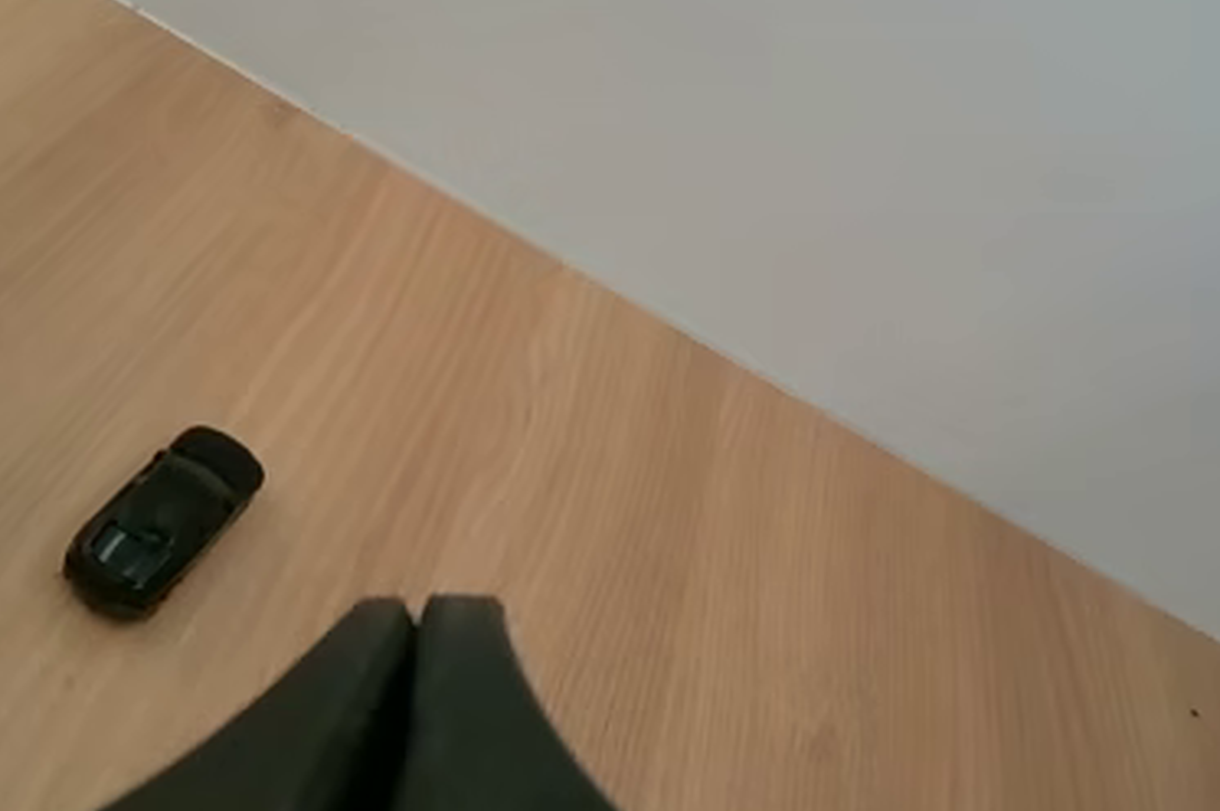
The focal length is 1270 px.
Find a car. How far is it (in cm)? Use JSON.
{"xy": [161, 524], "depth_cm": 33.0}
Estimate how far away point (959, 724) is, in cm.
45.4
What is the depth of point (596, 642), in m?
0.399
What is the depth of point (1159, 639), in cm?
55.5
